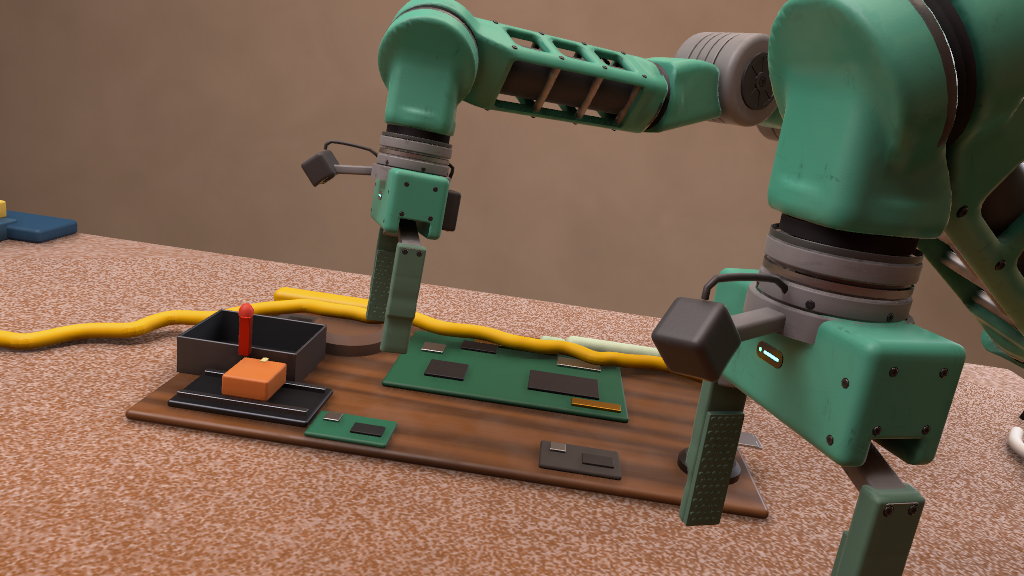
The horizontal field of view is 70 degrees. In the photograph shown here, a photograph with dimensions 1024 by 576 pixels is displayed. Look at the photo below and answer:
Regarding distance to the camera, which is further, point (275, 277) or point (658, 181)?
point (658, 181)

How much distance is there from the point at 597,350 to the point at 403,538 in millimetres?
509

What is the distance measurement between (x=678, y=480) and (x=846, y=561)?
1.544 feet

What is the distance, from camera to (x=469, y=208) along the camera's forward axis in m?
2.90

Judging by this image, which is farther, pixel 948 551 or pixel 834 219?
pixel 948 551

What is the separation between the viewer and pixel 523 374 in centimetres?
95.7

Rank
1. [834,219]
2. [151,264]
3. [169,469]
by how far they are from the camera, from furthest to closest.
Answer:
[151,264] > [169,469] > [834,219]

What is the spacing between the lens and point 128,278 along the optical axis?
118.8 centimetres

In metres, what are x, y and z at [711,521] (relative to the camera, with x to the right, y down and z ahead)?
(0.114, 0.133, 0.418)

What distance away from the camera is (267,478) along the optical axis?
68.3 centimetres

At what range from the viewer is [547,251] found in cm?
291.5

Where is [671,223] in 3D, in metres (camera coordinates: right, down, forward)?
(0.621, -0.251, 2.847)

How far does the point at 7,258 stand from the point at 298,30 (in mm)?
1819

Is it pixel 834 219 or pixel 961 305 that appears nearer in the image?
pixel 834 219

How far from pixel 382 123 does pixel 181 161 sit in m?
0.84

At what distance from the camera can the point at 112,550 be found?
561mm

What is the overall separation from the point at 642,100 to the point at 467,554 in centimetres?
46.3

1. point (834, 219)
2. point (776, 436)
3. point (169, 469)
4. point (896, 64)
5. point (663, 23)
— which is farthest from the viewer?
point (663, 23)

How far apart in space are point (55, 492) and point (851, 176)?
2.152 feet

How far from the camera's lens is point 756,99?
0.81m

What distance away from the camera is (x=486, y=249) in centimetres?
293.2

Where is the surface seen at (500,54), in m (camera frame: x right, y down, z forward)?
(-0.010, -0.203, 0.637)

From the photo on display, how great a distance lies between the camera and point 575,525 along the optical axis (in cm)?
67.4
